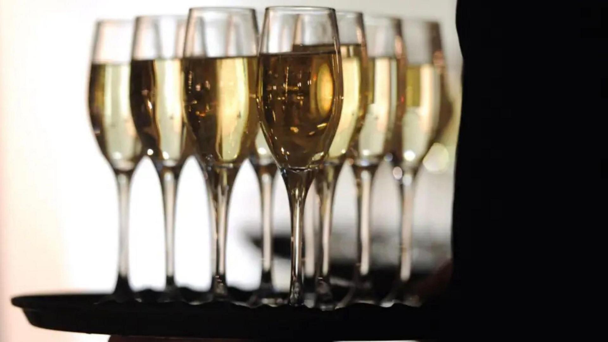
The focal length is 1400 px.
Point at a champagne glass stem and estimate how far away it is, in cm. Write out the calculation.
Position in the image: (326, 234)
Endpoints: (322, 309), (328, 163)
Apparent span = √((328 - 322)² + (309 - 163)²) = 146 px
Real span ≈ 10.6 cm
Depth = focal length · real span / apparent span = 1400 · 10.6 / 146 = 101.6 cm
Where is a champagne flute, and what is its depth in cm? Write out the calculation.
Position in the image: (341, 140)
Endpoints: (319, 308), (358, 13)
Apparent span = √((358 - 319)² + (308 - 13)²) = 298 px
Real span ≈ 20.7 cm
Depth = focal length · real span / apparent span = 1400 · 20.7 / 298 = 97.2 cm
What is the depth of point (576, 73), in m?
0.801
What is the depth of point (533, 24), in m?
0.802
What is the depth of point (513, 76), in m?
0.809
